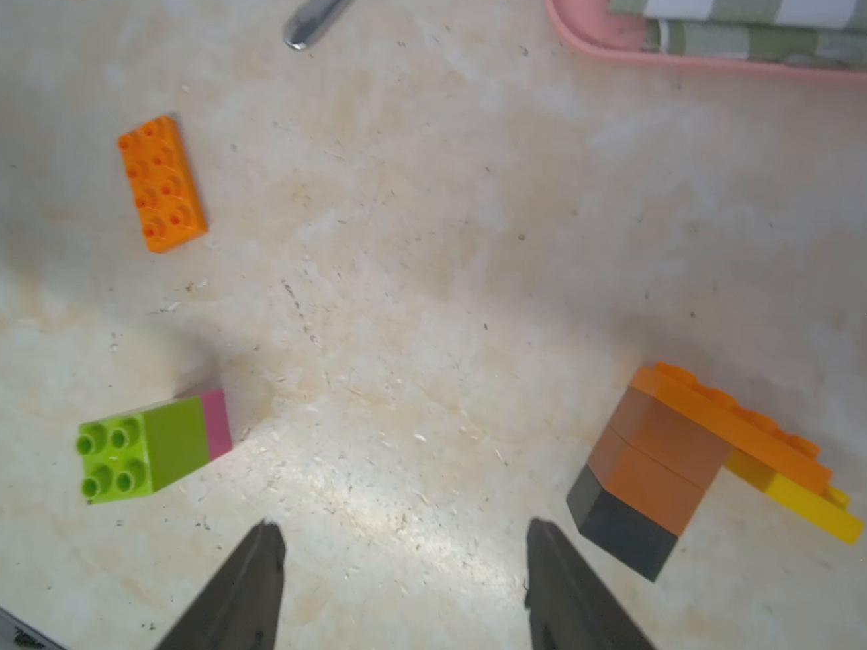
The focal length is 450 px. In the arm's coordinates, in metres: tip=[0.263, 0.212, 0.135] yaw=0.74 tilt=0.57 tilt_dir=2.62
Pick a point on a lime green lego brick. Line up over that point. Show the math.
Lime green lego brick: at (139, 449)
Spot straight below the gripper: (457, 411)
Gap right in the image ≈ -0.125 m
Gap up in the image ≈ -0.009 m
Image right, in the arm's axes = (cos(yaw), sin(yaw)) = (cos(0.74), sin(0.74)) = (0.738, 0.674)
Image up, in the arm's axes = (-sin(yaw), cos(yaw)) = (-0.674, 0.738)
Move = gap right · image right + gap up · image up = -0.125 · (0.738, 0.674) + (-0.009) · (-0.674, 0.738) = (-0.086, -0.091) m
Goal = tip + move = (0.263, 0.212) + (-0.086, -0.091) = (0.177, 0.121) m
Length of the move = √((-0.086)² + (-0.091)²) = 0.125 m
Already lined up (within 0.02 m)? 0.125 ≥ 0.02, so no
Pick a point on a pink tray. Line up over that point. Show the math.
Pink tray: at (607, 35)
Spot straight below the gripper: (457, 411)
Gap right in the image ≈ 0.070 m
Gap up in the image ≈ 0.162 m
Image right, in the arm's axes = (cos(yaw), sin(yaw)) = (cos(0.74), sin(0.74)) = (0.738, 0.674)
Image up, in the arm's axes = (-sin(yaw), cos(yaw)) = (-0.674, 0.738)
Move = gap right · image right + gap up · image up = 0.070 · (0.738, 0.674) + 0.162 · (-0.674, 0.738) = (-0.058, 0.167) m
Goal = tip + move = (0.263, 0.212) + (-0.058, 0.167) = (0.205, 0.379) m
Length of the move = √((-0.058)² + 0.167²) = 0.177 m
Already lined up (within 0.02 m)? 0.177 ≥ 0.02, so no
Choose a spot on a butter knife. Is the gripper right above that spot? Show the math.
Butter knife: at (306, 18)
Spot straight below the gripper: (457, 411)
Gap right in the image ≈ -0.078 m
Gap up in the image ≈ 0.188 m
Image right, in the arm's axes = (cos(yaw), sin(yaw)) = (cos(0.74), sin(0.74)) = (0.738, 0.674)
Image up, in the arm's axes = (-sin(yaw), cos(yaw)) = (-0.674, 0.738)
Move = gap right · image right + gap up · image up = -0.078 · (0.738, 0.674) + 0.188 · (-0.674, 0.738) = (-0.184, 0.086) m
Goal = tip + move = (0.263, 0.212) + (-0.184, 0.086) = (0.079, 0.298) m
Length of the move = √((-0.184)² + 0.086²) = 0.203 m
Lined up (within 0.02 m)? 0.203 ≥ 0.02, so no
